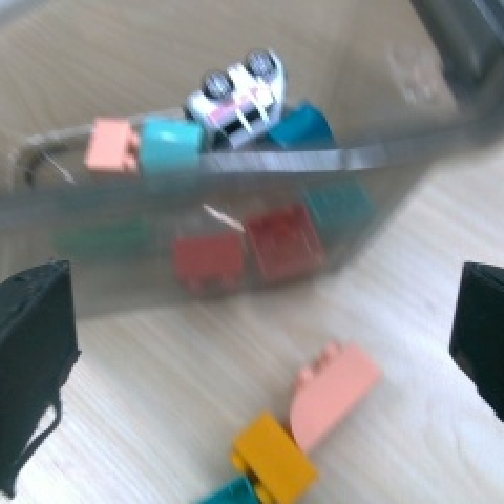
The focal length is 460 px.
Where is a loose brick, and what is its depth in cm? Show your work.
Pixel: (305, 427)
Edge pixels: (290, 428), (364, 351)
Span in pixels = sqrt((364 - 290)^2 + (428 - 351)^2) = 107 px
Real span ≈ 4.5 cm
Distance from the camera = focal length * real span / span in pixels = 460 * 4.5 / 107 = 19.3 cm
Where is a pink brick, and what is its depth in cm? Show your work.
Pixel: (332, 391)
Edge pixels: (290, 428), (364, 351)
Span in pixels = sqrt((364 - 290)^2 + (428 - 351)^2) = 107 px
Real span ≈ 4.5 cm
Distance from the camera = focal length * real span / span in pixels = 460 * 4.5 / 107 = 19.3 cm
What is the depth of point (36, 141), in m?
0.287
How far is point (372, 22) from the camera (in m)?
0.215
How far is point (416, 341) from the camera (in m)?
0.229
